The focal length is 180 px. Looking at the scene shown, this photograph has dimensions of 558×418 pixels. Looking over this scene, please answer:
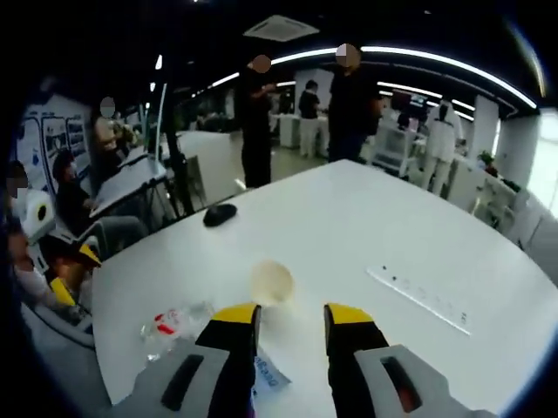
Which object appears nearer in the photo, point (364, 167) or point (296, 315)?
point (296, 315)

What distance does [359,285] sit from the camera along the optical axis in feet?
1.032

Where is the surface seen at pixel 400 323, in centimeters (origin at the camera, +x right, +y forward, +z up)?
(19.3, 23.7, -18.1)

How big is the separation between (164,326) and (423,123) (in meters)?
3.273

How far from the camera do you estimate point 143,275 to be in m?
0.310

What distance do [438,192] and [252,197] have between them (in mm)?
2534

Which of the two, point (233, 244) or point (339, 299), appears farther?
point (233, 244)

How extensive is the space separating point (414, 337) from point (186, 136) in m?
2.790

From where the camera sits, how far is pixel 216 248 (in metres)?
0.397

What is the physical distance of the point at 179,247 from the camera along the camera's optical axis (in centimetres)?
39.3

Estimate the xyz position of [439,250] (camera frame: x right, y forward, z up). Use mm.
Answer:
(411, 372, -87)

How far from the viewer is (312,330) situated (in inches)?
9.75

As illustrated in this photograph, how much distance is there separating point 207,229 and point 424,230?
2.024 feet

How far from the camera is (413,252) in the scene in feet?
1.236

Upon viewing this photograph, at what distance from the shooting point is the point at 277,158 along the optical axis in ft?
11.064

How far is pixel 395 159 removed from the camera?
1902 millimetres

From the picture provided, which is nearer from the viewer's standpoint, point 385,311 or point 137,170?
point 385,311
